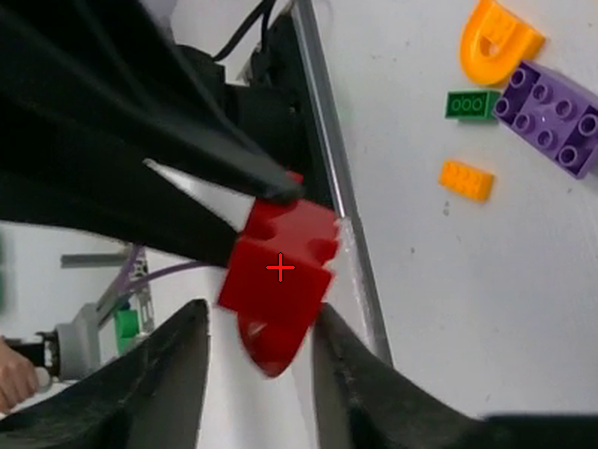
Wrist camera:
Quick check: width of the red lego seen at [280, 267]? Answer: 2.0 centimeters
